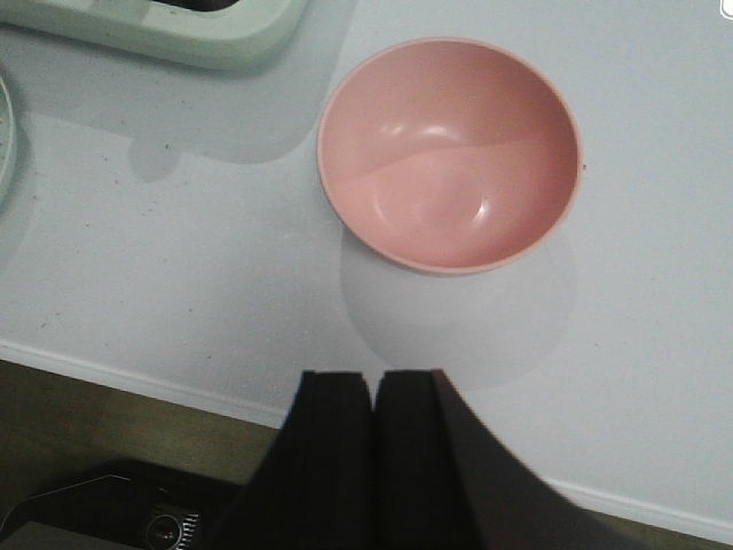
(1) How far is the point at 288,212 away from the point at 249,84 in cm? A rough figure will do.
Solution: 9
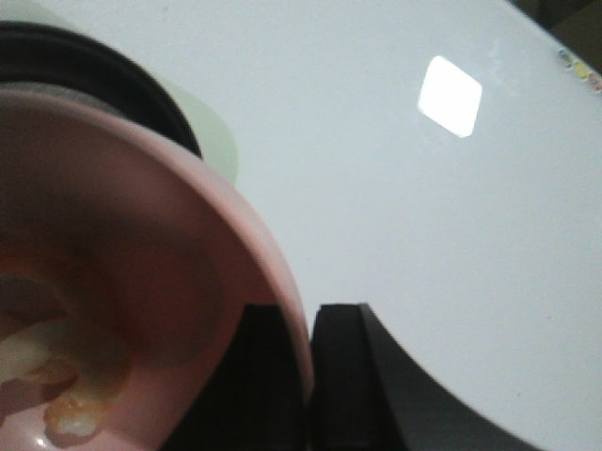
(2) How far is the point at 119,170 away from the point at 447,30 in cm? A rough figure will do.
Solution: 48
